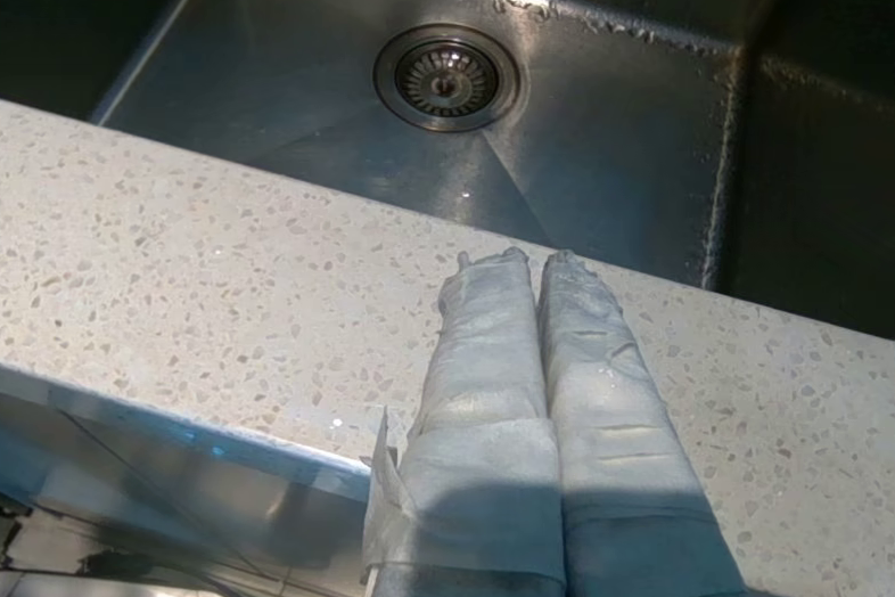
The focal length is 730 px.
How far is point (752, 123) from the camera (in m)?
0.561
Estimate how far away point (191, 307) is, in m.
0.251
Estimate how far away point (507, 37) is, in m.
0.621
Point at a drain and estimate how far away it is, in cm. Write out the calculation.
Position in the image: (443, 65)
Opposite edges: (375, 78), (517, 78)
Apparent size = 517 - 375 = 142 px
Physical size ≈ 11.7 cm
Distance = focal length · physical size / apparent size = 730 · 11.7 / 142 = 60.1 cm
